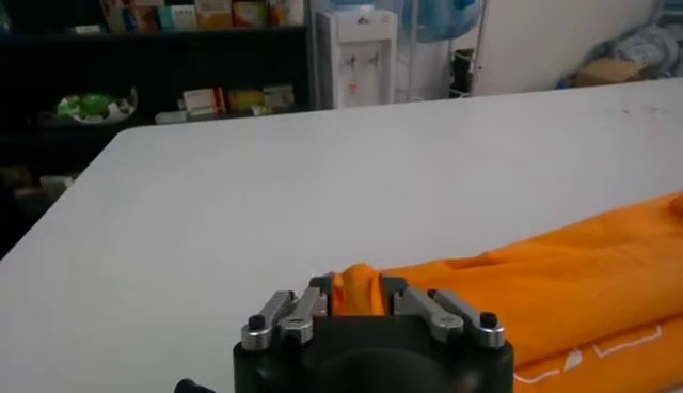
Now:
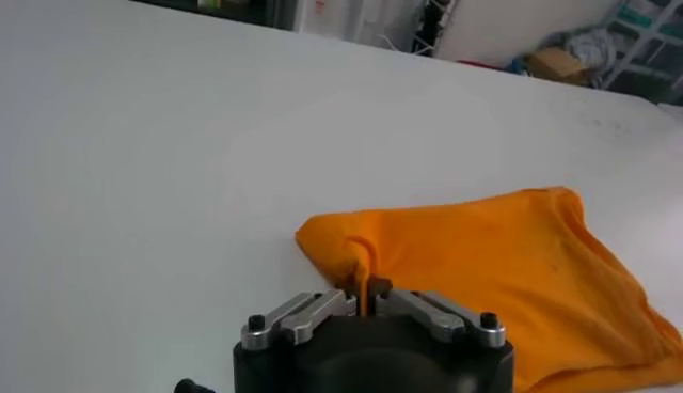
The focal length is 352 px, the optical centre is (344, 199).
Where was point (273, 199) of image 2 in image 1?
[289, 230]
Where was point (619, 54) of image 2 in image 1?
[680, 43]
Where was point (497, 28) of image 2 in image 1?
[531, 58]
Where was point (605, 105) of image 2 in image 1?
[638, 94]
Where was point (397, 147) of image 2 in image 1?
[400, 175]
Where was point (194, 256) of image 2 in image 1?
[227, 276]
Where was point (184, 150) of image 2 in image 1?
[223, 209]
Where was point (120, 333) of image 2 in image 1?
[173, 329]
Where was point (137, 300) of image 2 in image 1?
[186, 308]
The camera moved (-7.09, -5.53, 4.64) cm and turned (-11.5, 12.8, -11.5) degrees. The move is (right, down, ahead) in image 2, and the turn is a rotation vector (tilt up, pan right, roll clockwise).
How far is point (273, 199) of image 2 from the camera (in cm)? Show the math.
In image 1: (289, 230)
Lens distortion: small
With the camera's turn undone = (289, 230) rotated by (11.5, -12.8, 11.5) degrees = (206, 138)
Shift in x = 206 − 273 = -67 px
Pixels from centre = 206 − 344 = -138 px
Depth = (focal length × move right − pixels from centre × move ahead) ÷ shift = (352 × (-7.09) − (-138) × 4.64) ÷ (-67) = (-2495.68 − (-640.32)) ÷ (-67) = -1855.36 ÷ (-67) = 27.7 cm
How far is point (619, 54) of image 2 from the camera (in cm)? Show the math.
In image 1: (680, 43)
Lens distortion: small
With the camera's turn undone = (680, 43) rotated by (11.5, -12.8, 11.5) degrees = (602, 47)
Shift in x = 602 − 619 = -17 px
Pixels from centre = 602 − 344 = 258 px
Depth = (focal length × move right − pixels from centre × move ahead) ÷ shift = (352 × (-7.09) − 258 × 4.64) ÷ (-17) = (-2495.68 − 1197.12) ÷ (-17) = -3692.8 ÷ (-17) = 217.2 cm
